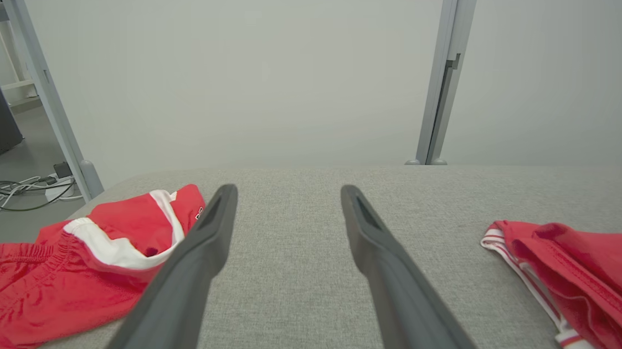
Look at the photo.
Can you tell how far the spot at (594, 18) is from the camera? ~57.3 centimetres
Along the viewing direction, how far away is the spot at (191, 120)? ~73.1 centimetres
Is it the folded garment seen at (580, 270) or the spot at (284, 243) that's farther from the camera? the spot at (284, 243)
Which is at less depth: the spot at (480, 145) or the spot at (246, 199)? the spot at (246, 199)
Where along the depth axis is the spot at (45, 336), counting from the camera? ~18.4 centimetres
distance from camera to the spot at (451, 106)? ~68.6 centimetres
